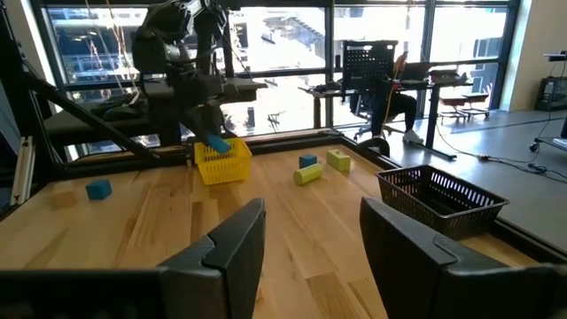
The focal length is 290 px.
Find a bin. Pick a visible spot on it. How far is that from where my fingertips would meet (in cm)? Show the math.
Where the fingertips would meet: pixel (318, 209), depth ≈ 10.9 cm
Bin: pixel (221, 165), depth ≈ 58.5 cm
Forward = object depth - fingertip depth = 58.5 - 10.9 = 47.6 cm
Right of the fingertips ≈ -14.9 cm
Down from the fingertips ≈ -0.8 cm
Total distance = √(forward² + right² + down²) = √(47.6² + (-14.9)² + (-0.8)²) = 49.9 cm
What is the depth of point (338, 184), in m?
0.581
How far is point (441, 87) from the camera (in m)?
2.776
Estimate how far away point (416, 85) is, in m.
2.725
